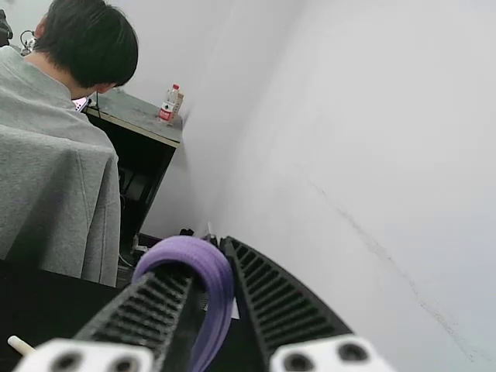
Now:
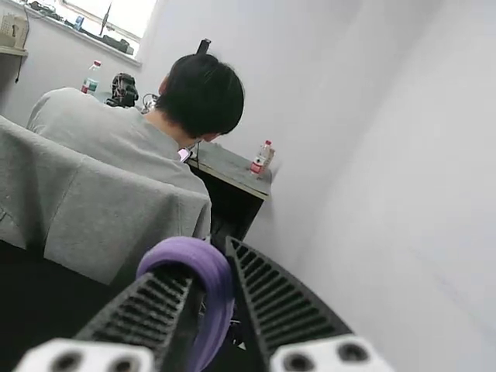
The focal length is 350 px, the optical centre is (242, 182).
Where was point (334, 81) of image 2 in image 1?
[240, 20]
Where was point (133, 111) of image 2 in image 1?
[9, 52]
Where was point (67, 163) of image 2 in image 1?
out of view
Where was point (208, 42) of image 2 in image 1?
out of view
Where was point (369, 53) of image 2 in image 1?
out of view
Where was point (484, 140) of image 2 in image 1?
[380, 82]
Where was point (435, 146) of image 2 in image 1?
[337, 89]
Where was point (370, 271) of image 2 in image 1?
[282, 210]
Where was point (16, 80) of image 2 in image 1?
out of view
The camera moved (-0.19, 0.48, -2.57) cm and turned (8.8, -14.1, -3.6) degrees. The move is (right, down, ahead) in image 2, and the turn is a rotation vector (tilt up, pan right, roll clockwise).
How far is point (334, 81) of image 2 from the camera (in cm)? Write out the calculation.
Same point in image 1: (240, 20)
Lens distortion: small
Without the rotation = (240, 20) rotated by (-8.8, 14.1, 3.6) degrees = (334, 80)
Disparity in y = 80 − 81 = -1 px, too small to triangulate
Depth ≈ 226.9 cm
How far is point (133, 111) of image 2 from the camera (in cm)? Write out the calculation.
Same point in image 1: (9, 52)
Lens distortion: small
Without the rotation = (9, 52) rotated by (-8.8, 14.1, 3.6) degrees = (130, 112)
Disparity in x = 130 − 133 = -3 px, too small to triangulate
Depth ≈ 77.3 cm
